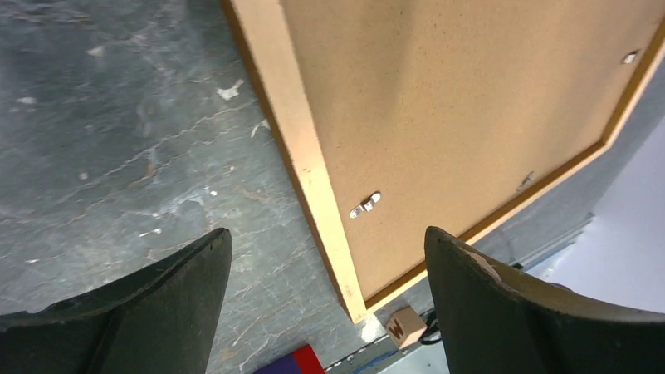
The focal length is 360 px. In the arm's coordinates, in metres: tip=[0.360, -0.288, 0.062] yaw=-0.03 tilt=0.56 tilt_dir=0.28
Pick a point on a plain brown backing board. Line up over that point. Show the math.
Plain brown backing board: at (438, 92)
Going straight down, the gripper lands at: (275, 169)
Offset right in the image ≈ 0.096 m
Offset up in the image ≈ 0.022 m
Image right, in the arm's axes = (cos(yaw), sin(yaw)) = (cos(-0.03), sin(-0.03)) = (1.000, -0.030)
Image up, in the arm's axes = (-sin(yaw), cos(yaw)) = (0.030, 1.000)
Move = offset right · image right + offset up · image up = 0.096 · (1.000, -0.030) + 0.022 · (0.030, 1.000) = (0.097, 0.019) m
Goal = tip + move = (0.360, -0.288) + (0.097, 0.019) = (0.457, -0.269) m
Distance to move = √(0.097² + 0.019²) = 0.099 m
Lined up to begin with (within 0.02 m)? 0.099 ≥ 0.02, so no
